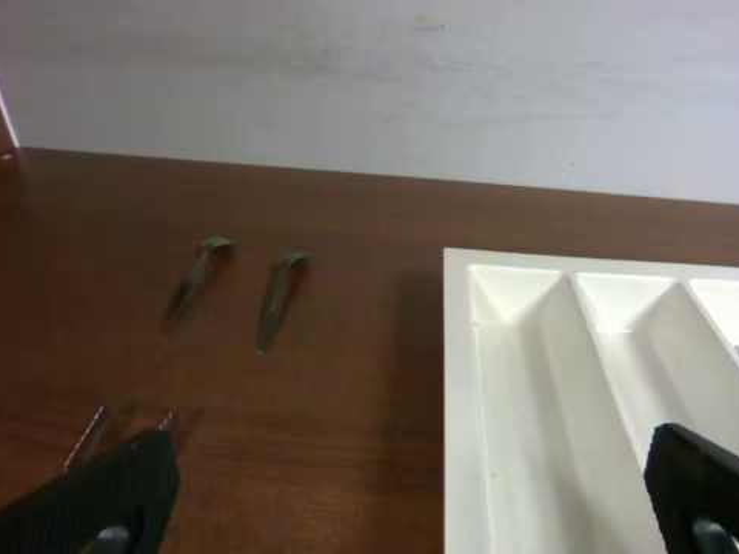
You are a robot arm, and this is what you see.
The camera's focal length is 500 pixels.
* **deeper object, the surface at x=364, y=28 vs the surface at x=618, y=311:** The surface at x=364, y=28.
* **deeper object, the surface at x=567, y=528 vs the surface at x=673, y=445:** The surface at x=567, y=528.
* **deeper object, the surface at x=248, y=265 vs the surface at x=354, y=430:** The surface at x=248, y=265.
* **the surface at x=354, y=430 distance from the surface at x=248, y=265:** 20.6cm.
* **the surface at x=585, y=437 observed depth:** 27.3cm.
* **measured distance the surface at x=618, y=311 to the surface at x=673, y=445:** 30.2cm.
